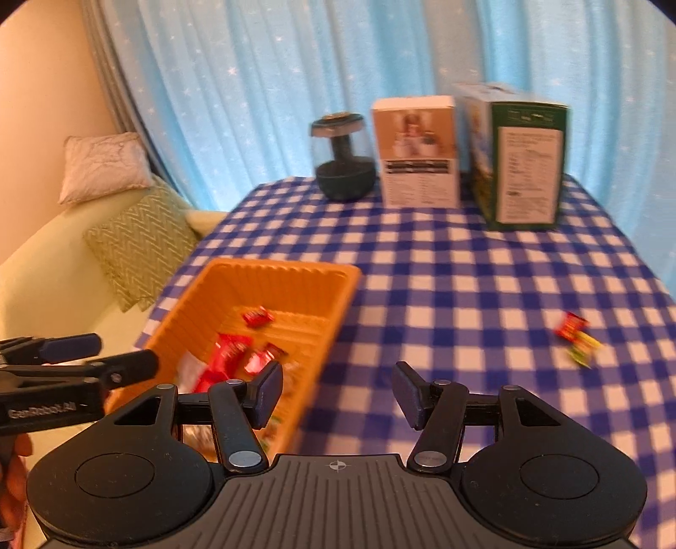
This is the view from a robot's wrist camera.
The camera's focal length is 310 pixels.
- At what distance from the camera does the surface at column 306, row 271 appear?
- approximately 35.8 cm
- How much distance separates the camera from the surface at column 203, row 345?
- approximately 37.4 cm
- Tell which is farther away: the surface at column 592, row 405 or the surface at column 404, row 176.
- the surface at column 404, row 176
